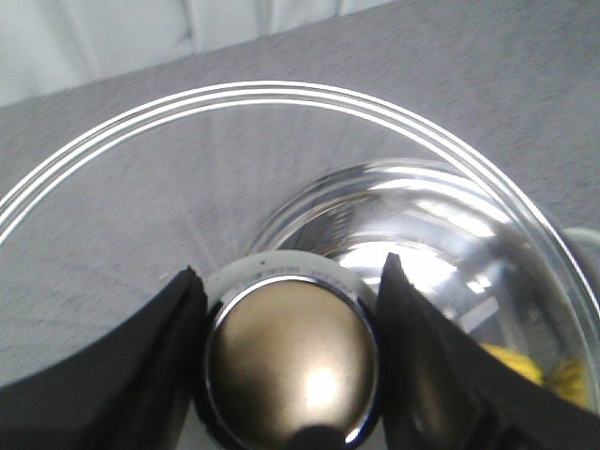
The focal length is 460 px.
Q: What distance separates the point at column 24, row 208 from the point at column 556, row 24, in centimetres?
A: About 66.0 cm.
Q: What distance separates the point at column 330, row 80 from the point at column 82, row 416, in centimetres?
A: About 52.4 cm.
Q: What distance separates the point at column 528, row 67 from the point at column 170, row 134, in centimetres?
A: About 43.3 cm.
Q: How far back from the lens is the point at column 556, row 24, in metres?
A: About 0.604 m.
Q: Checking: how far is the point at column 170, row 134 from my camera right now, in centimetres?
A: About 50.5 cm.
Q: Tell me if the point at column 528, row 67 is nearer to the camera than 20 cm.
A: No.
